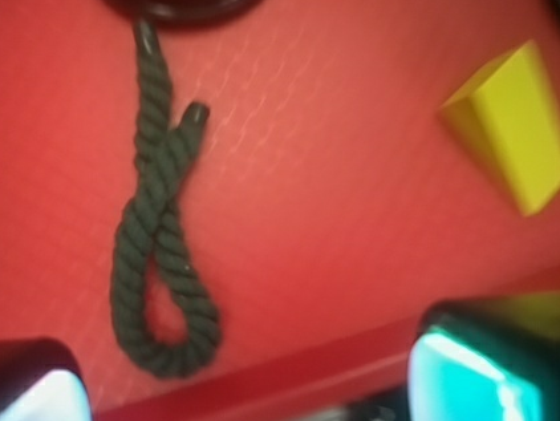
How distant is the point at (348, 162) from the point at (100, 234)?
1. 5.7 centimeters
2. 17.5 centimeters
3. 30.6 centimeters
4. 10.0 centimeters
4

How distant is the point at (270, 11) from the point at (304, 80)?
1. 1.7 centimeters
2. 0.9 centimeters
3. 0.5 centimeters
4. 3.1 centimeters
4

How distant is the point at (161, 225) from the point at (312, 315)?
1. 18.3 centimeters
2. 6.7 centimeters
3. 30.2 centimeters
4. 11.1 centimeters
2

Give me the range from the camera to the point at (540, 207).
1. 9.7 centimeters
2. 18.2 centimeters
2

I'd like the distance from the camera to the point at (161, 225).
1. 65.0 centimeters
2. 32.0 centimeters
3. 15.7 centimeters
3

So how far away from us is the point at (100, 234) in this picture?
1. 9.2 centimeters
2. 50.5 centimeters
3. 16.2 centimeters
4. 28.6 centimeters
3

